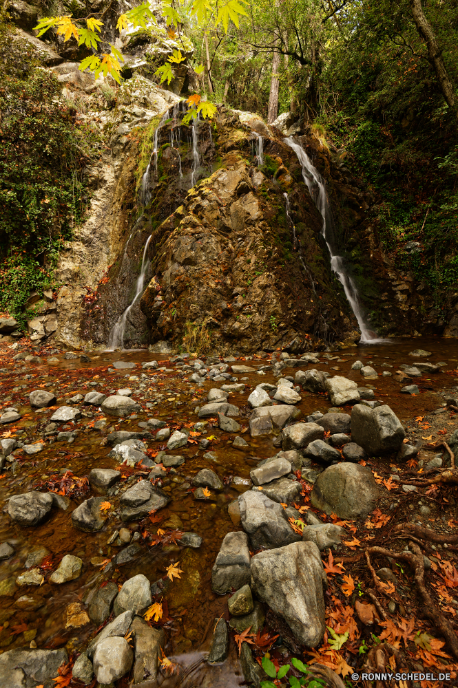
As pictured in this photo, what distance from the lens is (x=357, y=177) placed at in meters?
11.8

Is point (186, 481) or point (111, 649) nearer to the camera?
point (111, 649)

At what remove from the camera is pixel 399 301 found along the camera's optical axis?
1009 centimetres

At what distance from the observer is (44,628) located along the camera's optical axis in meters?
1.58

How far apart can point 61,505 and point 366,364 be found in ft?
20.6

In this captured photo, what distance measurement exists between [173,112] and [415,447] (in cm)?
1474

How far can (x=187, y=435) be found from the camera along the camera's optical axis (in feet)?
11.8

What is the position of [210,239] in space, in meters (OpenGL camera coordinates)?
(-0.57, 3.22, -8.27)

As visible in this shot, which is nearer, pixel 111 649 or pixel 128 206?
pixel 111 649

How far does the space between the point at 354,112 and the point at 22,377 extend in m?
16.8

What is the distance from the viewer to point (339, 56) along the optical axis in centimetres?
1280

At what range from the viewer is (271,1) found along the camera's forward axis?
12383 mm

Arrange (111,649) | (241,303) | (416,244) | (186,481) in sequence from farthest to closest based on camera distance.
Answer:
(416,244)
(241,303)
(186,481)
(111,649)

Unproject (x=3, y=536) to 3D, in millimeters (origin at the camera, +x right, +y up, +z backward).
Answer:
(-1812, -1549, -2170)

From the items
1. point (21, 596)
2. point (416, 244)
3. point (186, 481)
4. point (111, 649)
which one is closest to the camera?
point (111, 649)

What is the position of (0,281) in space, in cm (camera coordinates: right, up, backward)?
(-857, 236, -1011)

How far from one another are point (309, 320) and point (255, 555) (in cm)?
691

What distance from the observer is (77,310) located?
1017 centimetres

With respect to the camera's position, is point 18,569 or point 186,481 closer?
point 18,569

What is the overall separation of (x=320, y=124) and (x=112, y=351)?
1394 cm

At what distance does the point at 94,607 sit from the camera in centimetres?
167

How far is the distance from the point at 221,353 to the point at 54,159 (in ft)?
36.4

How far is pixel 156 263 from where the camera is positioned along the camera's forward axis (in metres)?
9.24
